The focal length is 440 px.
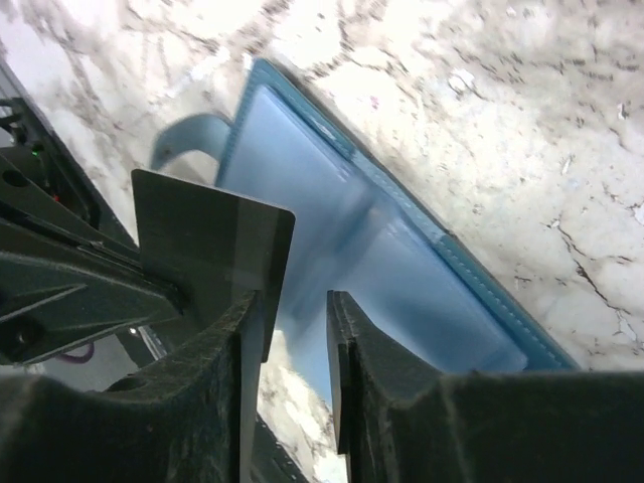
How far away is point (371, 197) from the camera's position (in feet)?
0.500

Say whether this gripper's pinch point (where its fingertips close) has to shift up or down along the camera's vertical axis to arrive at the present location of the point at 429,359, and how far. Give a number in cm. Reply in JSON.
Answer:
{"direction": "down", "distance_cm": 2.2}

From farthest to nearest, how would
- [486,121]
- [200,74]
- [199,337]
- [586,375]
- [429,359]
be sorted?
[200,74] > [429,359] > [486,121] > [199,337] > [586,375]

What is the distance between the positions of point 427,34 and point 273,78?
0.064 metres

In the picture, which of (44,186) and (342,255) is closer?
(342,255)

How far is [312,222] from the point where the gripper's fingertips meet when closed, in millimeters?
36

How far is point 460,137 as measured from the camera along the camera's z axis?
0.132 m

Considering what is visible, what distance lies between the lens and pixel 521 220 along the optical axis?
0.414ft

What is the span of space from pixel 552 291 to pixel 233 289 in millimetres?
103

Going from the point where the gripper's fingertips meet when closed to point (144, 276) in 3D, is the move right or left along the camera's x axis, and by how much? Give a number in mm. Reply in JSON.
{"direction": "left", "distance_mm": 59}

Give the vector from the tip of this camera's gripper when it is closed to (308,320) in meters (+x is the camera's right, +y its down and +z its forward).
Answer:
(0.003, 0.016, 0.045)

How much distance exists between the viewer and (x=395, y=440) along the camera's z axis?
49 millimetres

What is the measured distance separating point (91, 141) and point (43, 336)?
21.1 cm

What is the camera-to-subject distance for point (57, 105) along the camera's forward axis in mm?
375

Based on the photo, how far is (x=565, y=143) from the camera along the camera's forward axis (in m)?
0.114

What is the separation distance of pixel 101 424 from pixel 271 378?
206 millimetres

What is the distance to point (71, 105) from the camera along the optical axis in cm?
34.9

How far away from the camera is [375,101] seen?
0.493 ft

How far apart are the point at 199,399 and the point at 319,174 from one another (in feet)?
0.356

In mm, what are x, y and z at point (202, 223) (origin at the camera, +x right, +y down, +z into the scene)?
(-39, -6, 142)

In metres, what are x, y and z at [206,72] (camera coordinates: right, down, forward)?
(-0.057, -0.083, 0.213)

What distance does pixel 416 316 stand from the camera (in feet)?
0.498

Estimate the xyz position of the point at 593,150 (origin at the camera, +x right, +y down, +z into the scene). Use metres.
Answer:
(0.068, -0.023, 0.109)

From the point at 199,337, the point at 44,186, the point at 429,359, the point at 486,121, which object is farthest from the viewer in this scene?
the point at 44,186

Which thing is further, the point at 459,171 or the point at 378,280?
the point at 378,280

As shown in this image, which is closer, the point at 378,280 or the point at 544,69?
the point at 544,69

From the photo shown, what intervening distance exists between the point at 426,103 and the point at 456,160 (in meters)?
0.021
